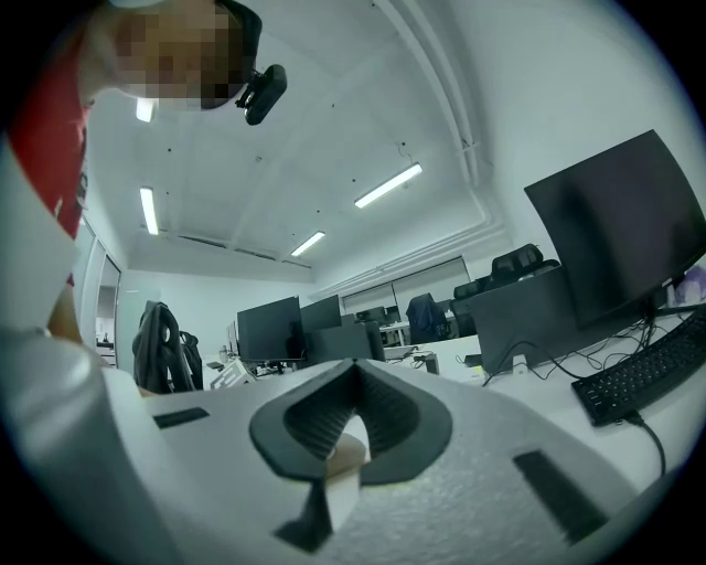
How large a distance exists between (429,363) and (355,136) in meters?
2.752

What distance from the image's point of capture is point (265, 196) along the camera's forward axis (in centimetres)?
269.3

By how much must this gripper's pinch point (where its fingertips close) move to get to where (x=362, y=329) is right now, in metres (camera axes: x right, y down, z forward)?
(0.040, 0.160, 0.582)

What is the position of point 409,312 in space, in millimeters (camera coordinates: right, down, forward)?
(691, 422, 2003)

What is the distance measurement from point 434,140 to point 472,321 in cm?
268.7

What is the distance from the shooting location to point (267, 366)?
1071 millimetres

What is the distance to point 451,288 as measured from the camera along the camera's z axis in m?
3.078

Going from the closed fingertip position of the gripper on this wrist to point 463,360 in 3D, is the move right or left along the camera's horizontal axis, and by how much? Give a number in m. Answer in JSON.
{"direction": "right", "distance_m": 0.434}

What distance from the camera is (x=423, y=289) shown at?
3.487 metres

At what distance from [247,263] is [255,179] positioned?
253.0 cm

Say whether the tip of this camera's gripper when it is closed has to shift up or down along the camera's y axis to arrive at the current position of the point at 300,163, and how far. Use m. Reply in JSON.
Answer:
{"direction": "up", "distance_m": 1.861}

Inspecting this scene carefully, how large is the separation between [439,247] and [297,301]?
9.342 ft

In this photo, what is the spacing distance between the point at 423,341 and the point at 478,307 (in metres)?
1.465

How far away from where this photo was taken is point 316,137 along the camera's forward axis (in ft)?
6.135

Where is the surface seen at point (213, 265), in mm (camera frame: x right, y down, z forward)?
(-3474, -338, 3378)

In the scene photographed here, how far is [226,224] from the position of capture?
306.7 cm

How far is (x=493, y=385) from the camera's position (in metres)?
0.332

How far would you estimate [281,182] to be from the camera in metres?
2.495

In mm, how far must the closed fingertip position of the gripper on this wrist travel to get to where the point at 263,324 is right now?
1037

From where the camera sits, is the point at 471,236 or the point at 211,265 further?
the point at 211,265

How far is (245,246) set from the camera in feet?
12.851

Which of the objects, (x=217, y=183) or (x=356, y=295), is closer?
(x=217, y=183)

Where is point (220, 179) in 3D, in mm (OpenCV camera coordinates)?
(-2202, -1636, 2041)

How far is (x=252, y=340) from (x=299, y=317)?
44.8 centimetres

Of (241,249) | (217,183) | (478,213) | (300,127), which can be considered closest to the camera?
(300,127)

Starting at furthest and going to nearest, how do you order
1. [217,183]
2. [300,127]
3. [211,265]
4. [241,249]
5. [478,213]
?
[241,249] > [211,265] > [478,213] > [217,183] > [300,127]

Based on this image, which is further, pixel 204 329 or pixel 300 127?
pixel 204 329
